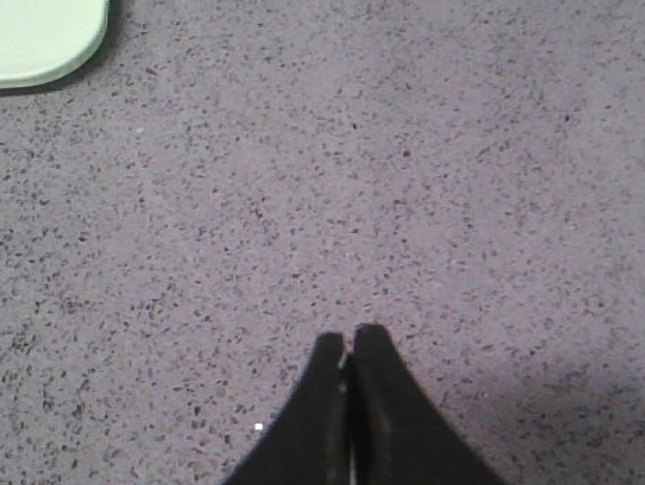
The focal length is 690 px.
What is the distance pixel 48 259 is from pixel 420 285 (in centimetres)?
14.6

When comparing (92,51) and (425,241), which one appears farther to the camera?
(92,51)

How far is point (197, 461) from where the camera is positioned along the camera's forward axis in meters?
0.239

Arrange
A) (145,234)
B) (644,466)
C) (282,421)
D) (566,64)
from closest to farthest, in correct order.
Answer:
(282,421) → (644,466) → (145,234) → (566,64)

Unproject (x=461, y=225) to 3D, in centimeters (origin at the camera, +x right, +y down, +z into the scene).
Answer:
(5.6, -0.7, 27.4)

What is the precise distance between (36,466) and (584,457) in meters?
0.183

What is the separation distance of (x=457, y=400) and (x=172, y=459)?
0.325 ft

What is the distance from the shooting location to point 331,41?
1.056 feet

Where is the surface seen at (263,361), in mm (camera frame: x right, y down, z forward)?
(-21, 43, 254)

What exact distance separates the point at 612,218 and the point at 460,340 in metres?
0.082

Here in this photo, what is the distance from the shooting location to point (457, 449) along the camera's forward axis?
0.078 m

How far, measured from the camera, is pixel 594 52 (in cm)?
31.2

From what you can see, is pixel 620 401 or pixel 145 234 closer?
pixel 620 401

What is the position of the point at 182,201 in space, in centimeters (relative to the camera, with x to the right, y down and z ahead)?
(-5.8, -1.7, 28.5)

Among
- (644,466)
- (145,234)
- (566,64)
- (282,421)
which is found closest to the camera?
(282,421)

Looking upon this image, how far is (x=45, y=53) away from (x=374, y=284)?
0.187 metres

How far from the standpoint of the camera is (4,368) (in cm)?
25.8

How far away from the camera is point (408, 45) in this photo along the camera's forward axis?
31.8 centimetres

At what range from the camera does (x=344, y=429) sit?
0.290 ft

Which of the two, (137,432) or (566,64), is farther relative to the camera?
(566,64)

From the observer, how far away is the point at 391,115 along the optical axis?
30.1 centimetres

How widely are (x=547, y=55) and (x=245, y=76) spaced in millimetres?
141

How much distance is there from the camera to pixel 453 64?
0.312 meters
